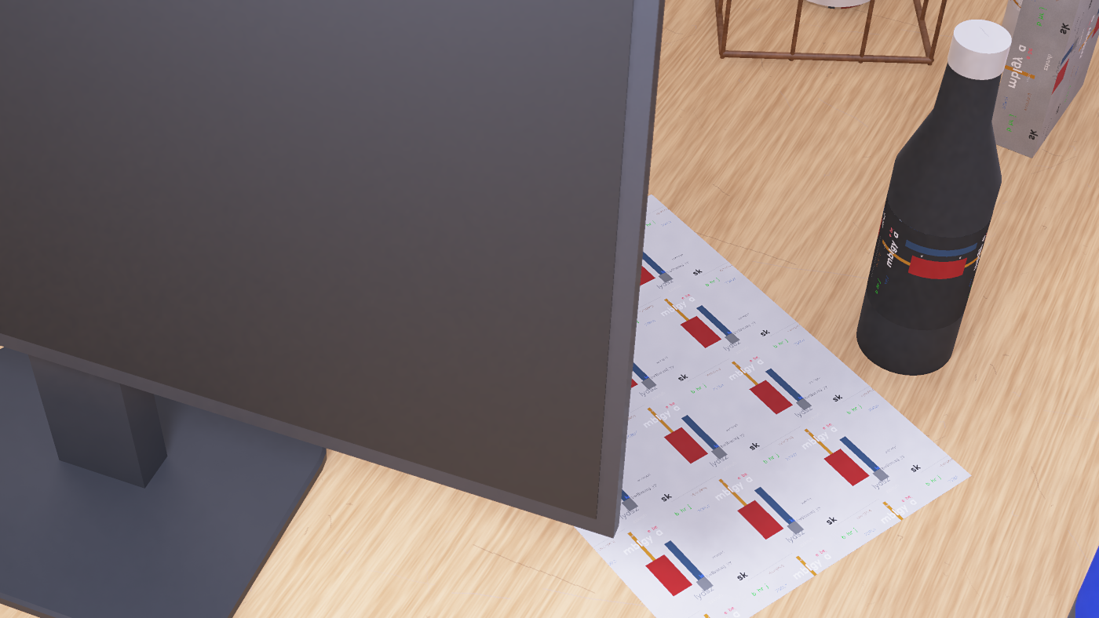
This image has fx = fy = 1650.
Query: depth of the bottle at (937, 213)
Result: 91.6 cm
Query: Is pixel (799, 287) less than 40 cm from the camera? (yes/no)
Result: No
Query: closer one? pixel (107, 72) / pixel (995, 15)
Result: Pixel (107, 72)
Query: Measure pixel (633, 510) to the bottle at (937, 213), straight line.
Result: 23.6 cm
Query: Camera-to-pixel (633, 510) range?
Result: 93.1 cm
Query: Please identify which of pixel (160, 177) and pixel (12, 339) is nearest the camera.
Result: Pixel (160, 177)
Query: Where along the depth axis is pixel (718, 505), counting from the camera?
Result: 93.4 cm
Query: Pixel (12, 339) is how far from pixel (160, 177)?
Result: 18.3 cm
